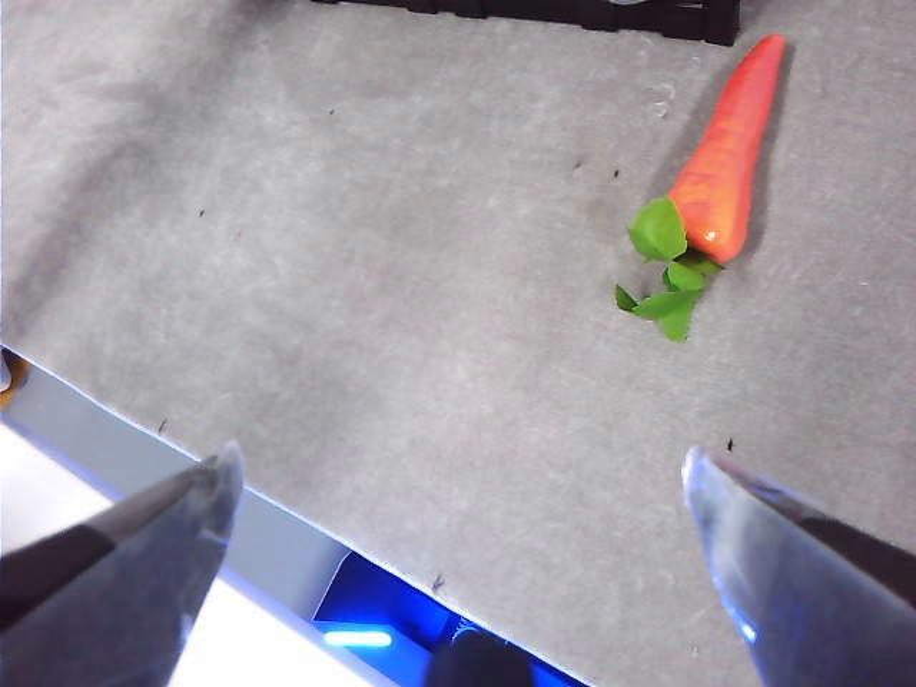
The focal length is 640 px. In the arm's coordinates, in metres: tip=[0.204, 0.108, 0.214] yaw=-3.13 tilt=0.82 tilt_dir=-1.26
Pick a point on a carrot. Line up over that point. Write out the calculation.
Carrot: pixel (722, 142)
Where the gripper would land: (592, 553)
Gap right in the image ≈ 0.084 m
Gap up in the image ≈ 0.194 m
Image right, in the arm's axes = (cos(yaw), sin(yaw)) = (cos(-3.13), sin(-3.13)) = (-1.000, -0.012)
Image up, in the arm's axes = (-sin(yaw), cos(yaw)) = (0.012, -1.000)
Move = gap right · image right + gap up · image up = 0.084 · (-1.000, -0.012) + 0.194 · (0.012, -1.000) = (-0.082, -0.195) m
Goal = tip + move = (0.204, 0.108) + (-0.082, -0.195) = (0.122, -0.087) m
Distance to move = √((-0.082)² + (-0.195)²) = 0.212 m
Lined up to begin with (within 0.02 m)? 0.212 ≥ 0.02, so no
